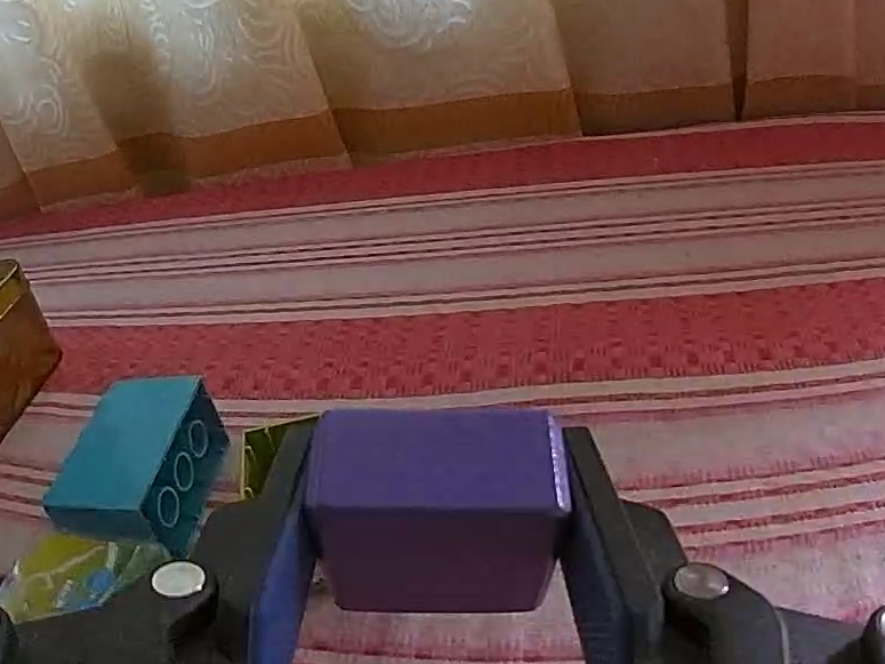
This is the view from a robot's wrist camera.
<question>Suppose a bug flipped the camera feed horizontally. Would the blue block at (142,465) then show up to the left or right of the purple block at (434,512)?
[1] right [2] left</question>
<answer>1</answer>
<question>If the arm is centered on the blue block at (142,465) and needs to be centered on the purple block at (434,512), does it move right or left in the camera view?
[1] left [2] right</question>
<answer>2</answer>
